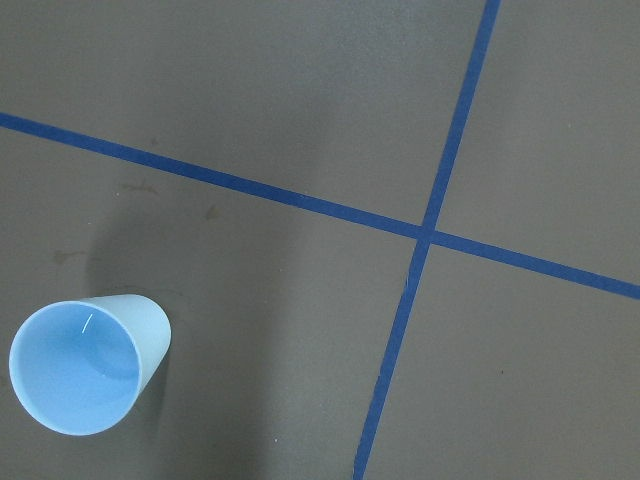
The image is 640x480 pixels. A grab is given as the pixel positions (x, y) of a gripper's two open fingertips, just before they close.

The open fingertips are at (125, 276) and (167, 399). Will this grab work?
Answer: Yes

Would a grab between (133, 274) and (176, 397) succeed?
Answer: No

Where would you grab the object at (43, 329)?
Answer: [[97, 281], [166, 383]]

